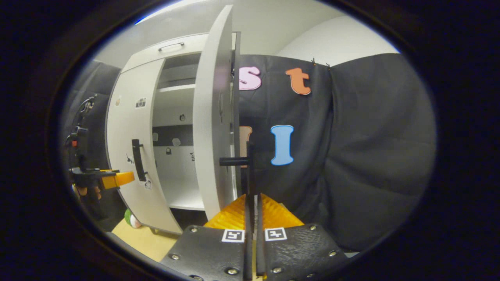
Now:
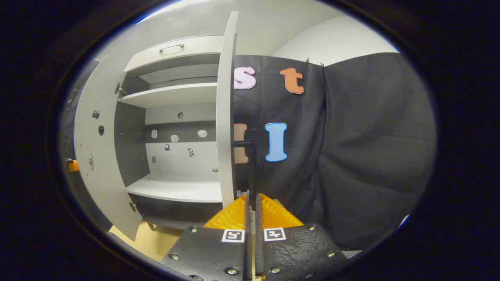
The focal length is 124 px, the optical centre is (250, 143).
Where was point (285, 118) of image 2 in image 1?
[291, 121]
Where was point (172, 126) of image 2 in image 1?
[174, 129]
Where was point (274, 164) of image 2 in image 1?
[280, 167]
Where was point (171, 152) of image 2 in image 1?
[173, 156]
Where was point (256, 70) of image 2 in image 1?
[261, 70]
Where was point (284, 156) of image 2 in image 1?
[290, 159]
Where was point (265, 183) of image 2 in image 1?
[272, 187]
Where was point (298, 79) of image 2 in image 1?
[304, 80]
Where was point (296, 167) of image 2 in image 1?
[302, 170]
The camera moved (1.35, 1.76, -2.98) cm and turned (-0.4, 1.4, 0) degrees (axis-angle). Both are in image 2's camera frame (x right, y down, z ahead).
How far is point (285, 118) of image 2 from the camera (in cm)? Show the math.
In image 1: (291, 121)
Lens distortion: small
Corrected for the turn = (291, 121) rotated by (0.4, -1.4, 0) degrees = (288, 120)
Shift in x = 288 − 285 = 3 px, too small to triangulate
Depth by eye ≈ 78.9 cm
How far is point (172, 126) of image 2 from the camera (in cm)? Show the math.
In image 1: (174, 129)
Lens distortion: too large to triangulate
Depth by eye ≈ 55.7 cm
